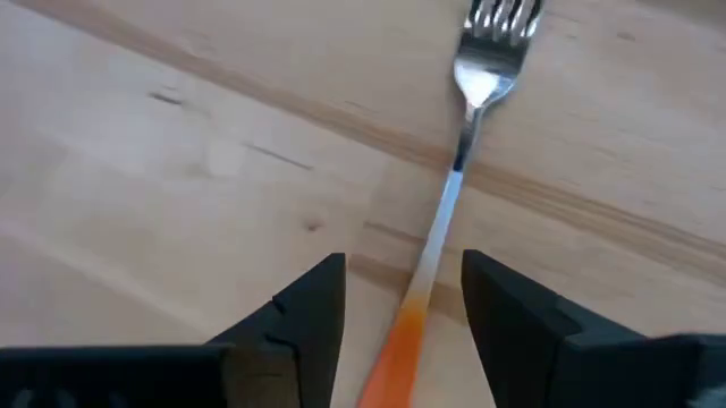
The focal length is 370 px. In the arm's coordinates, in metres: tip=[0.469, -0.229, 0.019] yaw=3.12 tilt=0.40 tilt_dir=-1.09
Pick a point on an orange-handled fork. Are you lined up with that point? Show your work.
Orange-handled fork: at (448, 217)
Spot straight below the gripper: (411, 258)
Error right in the picture ≈ 0.013 m
Error up in the picture ≈ 0.014 m
Picture right, in the arm's axes = (cos(yaw), sin(yaw)) = (cos(3.12), sin(3.12)) = (-1.000, 0.022)
Picture up, in the arm's axes = (-sin(yaw), cos(yaw)) = (-0.022, -1.000)
Move = error right × picture right + error up × picture up = 0.013 × (-1.000, 0.022) + 0.014 × (-0.022, -1.000) = (-0.013, -0.014) m
Goal = tip + move = (0.469, -0.229) + (-0.013, -0.014) = (0.456, -0.243) m
Length of the move = √((-0.013)² + (-0.014)²) = 0.019 m
Lined up (within 0.02 m)? 0.019 < 0.02, so yes
